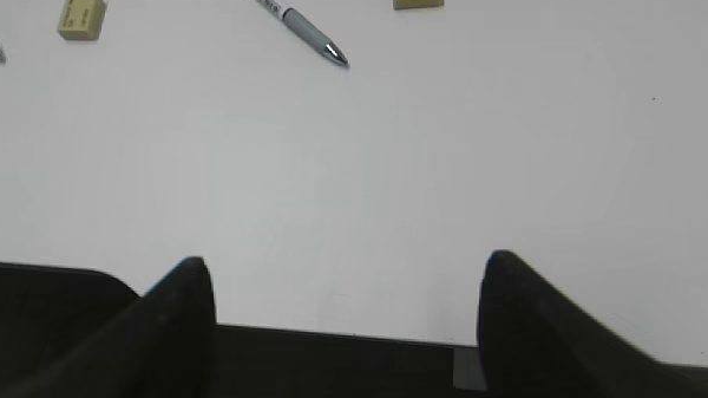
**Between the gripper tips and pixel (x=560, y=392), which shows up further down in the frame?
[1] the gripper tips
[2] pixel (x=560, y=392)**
2

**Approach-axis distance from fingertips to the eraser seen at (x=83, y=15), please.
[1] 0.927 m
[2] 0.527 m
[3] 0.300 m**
3

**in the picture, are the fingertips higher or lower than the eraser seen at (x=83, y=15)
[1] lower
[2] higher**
1

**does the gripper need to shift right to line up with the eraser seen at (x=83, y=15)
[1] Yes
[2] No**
2

